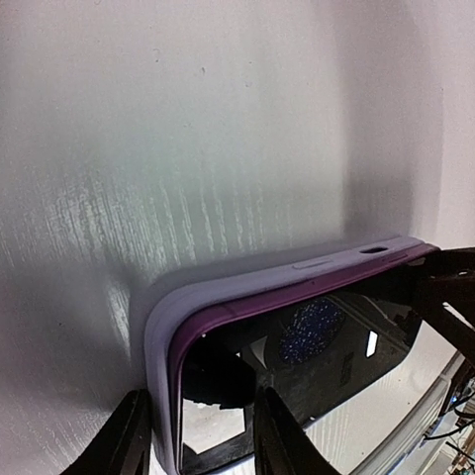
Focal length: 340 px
Prompt: From which side should air be blown at the phone to move it away from the photo's middle, right or left?
Response: Left.

Prompt: From the middle of the image, which direction, right or left, should a sideways sweep go so that it reaches the border having never met the phone?
Response: Left.

